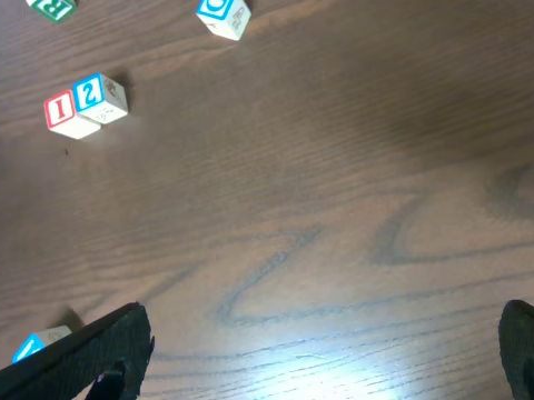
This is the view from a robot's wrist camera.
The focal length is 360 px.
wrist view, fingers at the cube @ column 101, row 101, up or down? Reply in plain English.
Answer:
To be aimed dead at the cube @ column 101, row 101, I should move in my camera view up.
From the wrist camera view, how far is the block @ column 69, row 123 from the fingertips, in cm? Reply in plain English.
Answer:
The Euclidean distance from the gripper fingertips to the block @ column 69, row 123 is 33.1 cm.
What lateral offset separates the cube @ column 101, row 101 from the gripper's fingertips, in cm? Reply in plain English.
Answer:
Taken left-right from the claw, the cube @ column 101, row 101 is located 18.9 cm to the left.
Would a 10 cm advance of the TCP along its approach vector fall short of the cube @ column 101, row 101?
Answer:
yep
